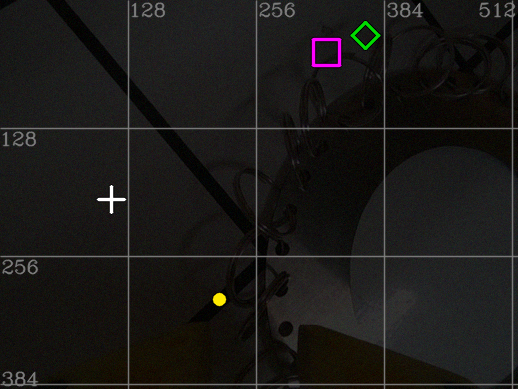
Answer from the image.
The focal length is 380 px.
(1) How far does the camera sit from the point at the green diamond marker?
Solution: Roughly 0.130 metres from the viewpoint.
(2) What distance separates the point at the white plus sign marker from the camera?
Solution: Estimated at 0.102 metres.
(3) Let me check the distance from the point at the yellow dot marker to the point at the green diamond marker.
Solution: I'd say 0.099 metres.
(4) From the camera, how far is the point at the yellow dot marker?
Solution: 0.107 metres, roughly.
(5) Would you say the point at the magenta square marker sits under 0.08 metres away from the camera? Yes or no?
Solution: No
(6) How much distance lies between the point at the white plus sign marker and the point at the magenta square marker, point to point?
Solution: I get 0.082 metres.
